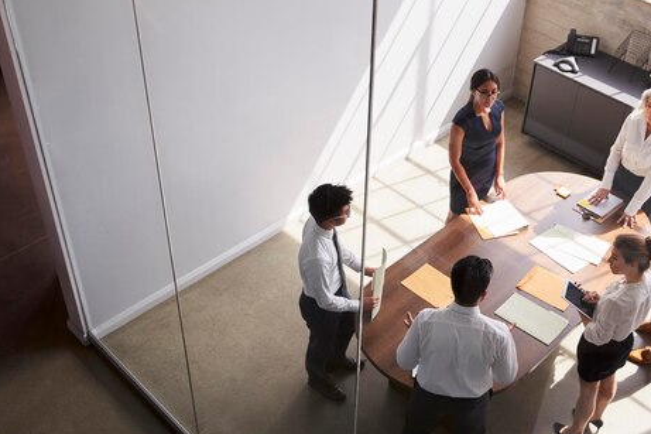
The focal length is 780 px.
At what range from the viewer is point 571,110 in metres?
3.95

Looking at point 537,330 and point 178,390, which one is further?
point 178,390

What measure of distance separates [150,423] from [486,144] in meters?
2.39

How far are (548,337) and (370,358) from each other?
89cm

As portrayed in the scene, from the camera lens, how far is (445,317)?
2927mm

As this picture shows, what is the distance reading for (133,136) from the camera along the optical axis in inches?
155

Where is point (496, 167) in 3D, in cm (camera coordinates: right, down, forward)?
(83, -24, 380)

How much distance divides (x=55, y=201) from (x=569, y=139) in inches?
107

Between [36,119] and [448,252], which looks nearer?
[448,252]

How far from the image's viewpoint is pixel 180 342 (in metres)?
4.16

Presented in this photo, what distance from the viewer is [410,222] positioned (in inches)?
125

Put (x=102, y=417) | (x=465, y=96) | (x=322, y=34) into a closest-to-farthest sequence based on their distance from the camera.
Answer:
(x=322, y=34) < (x=465, y=96) < (x=102, y=417)

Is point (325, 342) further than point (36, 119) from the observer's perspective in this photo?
No

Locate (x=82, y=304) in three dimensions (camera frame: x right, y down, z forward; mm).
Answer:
(-1428, 514, 4664)

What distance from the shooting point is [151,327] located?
14.5ft

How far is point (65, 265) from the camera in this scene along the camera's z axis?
174 inches

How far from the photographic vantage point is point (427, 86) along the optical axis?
357 cm

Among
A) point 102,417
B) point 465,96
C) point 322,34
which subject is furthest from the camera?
point 102,417

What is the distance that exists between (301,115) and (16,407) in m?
2.51

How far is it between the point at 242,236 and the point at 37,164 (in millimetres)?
1179

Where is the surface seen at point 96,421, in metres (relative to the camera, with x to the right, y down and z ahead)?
(-1.27, 1.13, 4.41)

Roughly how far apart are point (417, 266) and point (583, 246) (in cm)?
105

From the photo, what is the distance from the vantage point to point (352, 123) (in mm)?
3003
